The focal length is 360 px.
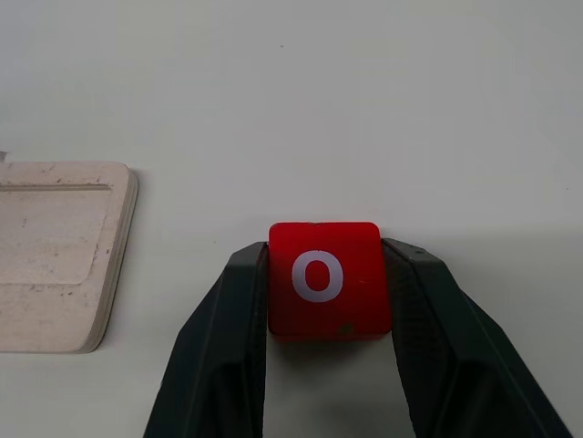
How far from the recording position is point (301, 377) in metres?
0.10

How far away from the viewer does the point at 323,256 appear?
0.309 ft

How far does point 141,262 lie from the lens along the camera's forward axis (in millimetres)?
113

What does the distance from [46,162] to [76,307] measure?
2.20 inches

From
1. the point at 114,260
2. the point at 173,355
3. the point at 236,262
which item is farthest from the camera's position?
the point at 114,260

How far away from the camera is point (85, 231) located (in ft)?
0.38

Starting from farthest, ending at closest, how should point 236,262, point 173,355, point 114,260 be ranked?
point 114,260, point 236,262, point 173,355

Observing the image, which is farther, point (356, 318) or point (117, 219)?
point (117, 219)

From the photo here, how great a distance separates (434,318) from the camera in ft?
0.21

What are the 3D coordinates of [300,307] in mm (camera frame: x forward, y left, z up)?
(89, -3, -22)

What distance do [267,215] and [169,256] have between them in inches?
1.33

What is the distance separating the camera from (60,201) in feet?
0.40

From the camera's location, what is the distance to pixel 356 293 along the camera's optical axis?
0.296 feet

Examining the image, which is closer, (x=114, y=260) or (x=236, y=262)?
(x=236, y=262)

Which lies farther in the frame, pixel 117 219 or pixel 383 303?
pixel 117 219

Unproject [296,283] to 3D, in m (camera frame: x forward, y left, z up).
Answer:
(0.091, -0.002, -0.016)

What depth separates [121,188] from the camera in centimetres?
12.0

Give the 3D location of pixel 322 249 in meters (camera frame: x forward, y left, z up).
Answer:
(0.095, -0.009, -0.008)

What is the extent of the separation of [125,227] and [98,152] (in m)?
0.04

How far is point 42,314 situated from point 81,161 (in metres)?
0.06

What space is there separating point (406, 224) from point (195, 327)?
0.08 meters

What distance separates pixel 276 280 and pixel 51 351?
6.7cm

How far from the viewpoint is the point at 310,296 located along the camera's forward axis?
9.0cm
